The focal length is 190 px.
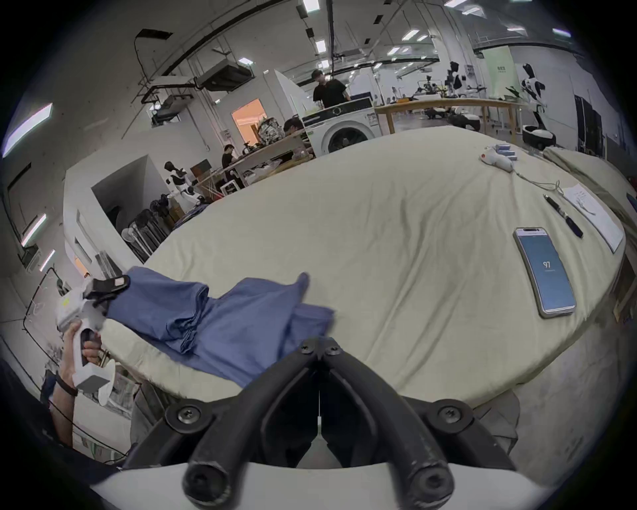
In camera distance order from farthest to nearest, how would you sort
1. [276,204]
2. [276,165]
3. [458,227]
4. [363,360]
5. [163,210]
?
1. [163,210]
2. [276,165]
3. [276,204]
4. [458,227]
5. [363,360]

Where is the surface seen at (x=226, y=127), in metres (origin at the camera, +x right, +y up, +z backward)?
(-3.177, 4.404, -5.043)

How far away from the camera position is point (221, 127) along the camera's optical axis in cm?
483.7

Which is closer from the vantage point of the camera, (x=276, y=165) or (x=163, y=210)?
(x=276, y=165)

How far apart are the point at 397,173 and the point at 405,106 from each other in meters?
1.260

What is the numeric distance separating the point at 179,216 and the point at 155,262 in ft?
14.644

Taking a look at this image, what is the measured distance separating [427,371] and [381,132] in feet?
5.426

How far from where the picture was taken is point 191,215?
1.093m

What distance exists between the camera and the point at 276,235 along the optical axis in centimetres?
44.9

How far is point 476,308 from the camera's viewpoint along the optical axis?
161 millimetres

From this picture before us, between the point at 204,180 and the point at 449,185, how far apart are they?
16.709 feet

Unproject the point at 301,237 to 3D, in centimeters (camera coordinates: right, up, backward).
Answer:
(-3.6, 3.9, -40.2)

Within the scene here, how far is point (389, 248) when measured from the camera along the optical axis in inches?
11.18

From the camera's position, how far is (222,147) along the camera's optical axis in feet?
16.268

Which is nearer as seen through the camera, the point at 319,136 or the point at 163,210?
the point at 319,136

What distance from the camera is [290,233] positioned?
43.2cm

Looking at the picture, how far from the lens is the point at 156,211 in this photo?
11.850 feet
